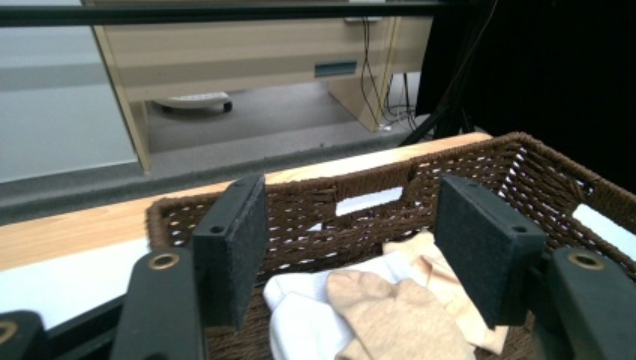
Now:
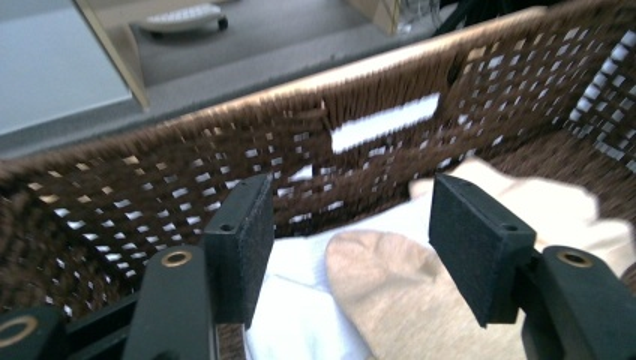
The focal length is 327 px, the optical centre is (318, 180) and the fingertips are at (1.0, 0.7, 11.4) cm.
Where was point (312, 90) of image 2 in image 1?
[329, 177]
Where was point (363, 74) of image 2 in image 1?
[358, 170]
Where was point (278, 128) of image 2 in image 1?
[307, 197]
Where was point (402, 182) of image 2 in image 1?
[378, 242]
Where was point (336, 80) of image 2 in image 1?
[342, 172]
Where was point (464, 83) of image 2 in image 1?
[417, 181]
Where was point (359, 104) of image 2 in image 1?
[355, 188]
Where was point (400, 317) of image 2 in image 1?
[373, 315]
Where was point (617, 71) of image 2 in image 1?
[512, 183]
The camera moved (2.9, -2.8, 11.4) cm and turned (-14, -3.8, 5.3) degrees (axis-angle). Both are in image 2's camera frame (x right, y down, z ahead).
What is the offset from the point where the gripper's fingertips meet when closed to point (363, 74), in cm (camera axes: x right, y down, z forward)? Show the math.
Match in image 1: (358, 170)
Lens distortion: small, but the point shifts too little to triangulate reliably
Depth: about 17.4 cm
Right of the camera = (x - centre x) * depth / focal length = (363 - 318) * 17.4 / 327 = 2.4 cm
Down from the camera = (y - centre y) * depth / focal length = (74 - 180) * 17.4 / 327 = -5.6 cm
Offset = (right, down, depth) - fingertips = (2.4, -5.6, 17.4) - (1.0, 0.7, 11.4) = (1.4, -6.3, 6.0) cm
Between the fingers? no
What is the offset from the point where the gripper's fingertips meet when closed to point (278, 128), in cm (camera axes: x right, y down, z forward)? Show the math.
Match in image 1: (307, 197)
Lens distortion: small
Without the rotation = (307, 197) rotated by (14, 3.8, -5.3) degrees = (327, 116)
Disparity in x = 327 - 278 = 49 px
Pixels from centre = 327 - 318 = 9 px
Depth = (focal length * move right - pixels from centre * move ahead) / disparity = (327 * 2.9 - 9 * 11.4) / 49 = (948.3 - 102.6) / 49 = 845.7 / 49 = 17.3 cm
Right of the camera = (x - centre x) * depth / focal length = (278 - 318) * 17.3 / 327 = -2.1 cm
Down from the camera = (y - centre y) * depth / focal length = (128 - 180) * 17.3 / 327 = -2.8 cm
Offset = (right, down, depth) - fingertips = (-2.1, -2.8, 17.3) - (1.0, 0.7, 11.4) = (-3.1, -3.5, 5.9) cm
Between the fingers? no
